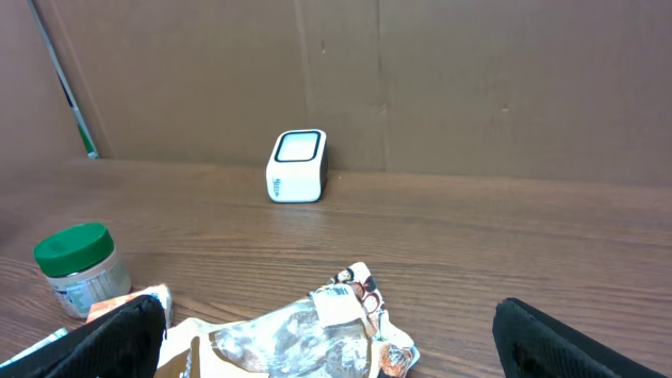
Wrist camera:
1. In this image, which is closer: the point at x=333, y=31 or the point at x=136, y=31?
Pretty sure it's the point at x=333, y=31.
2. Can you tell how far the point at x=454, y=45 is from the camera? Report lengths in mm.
I'd estimate 517 mm.
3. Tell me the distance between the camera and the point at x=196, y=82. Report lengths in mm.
730 mm, roughly.
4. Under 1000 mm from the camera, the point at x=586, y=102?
yes
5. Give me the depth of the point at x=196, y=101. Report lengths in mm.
That's 752 mm.
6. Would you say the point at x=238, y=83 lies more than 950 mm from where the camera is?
no
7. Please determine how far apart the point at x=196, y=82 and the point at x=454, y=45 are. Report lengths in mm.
I'd say 521 mm.
